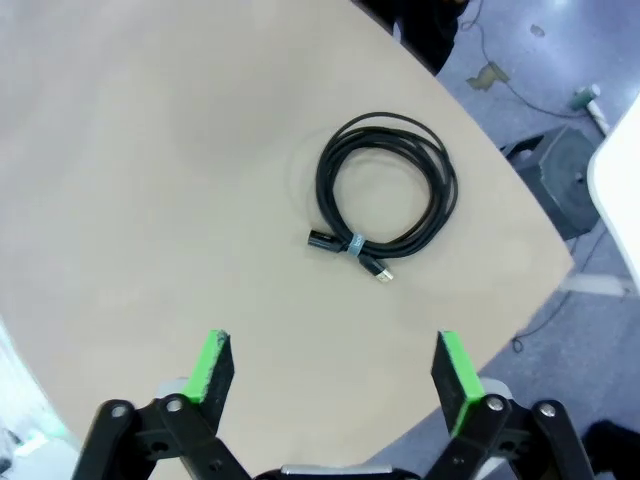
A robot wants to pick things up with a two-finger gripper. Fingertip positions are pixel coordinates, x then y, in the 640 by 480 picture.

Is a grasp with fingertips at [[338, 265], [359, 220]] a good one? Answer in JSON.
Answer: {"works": true}

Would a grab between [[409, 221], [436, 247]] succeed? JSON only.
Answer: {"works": true}

